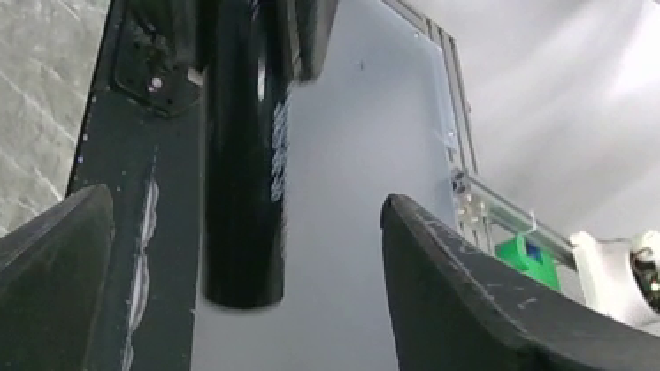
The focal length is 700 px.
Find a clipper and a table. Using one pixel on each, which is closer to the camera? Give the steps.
Clipper: at (243, 175), depth ≈ 13.5 cm
Table: at (319, 297), depth ≈ 62.8 cm
Compare the depths: 13.5 < 62.8
Answer: clipper
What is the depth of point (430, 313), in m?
0.105
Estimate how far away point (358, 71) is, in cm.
86.6
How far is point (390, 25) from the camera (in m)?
0.988
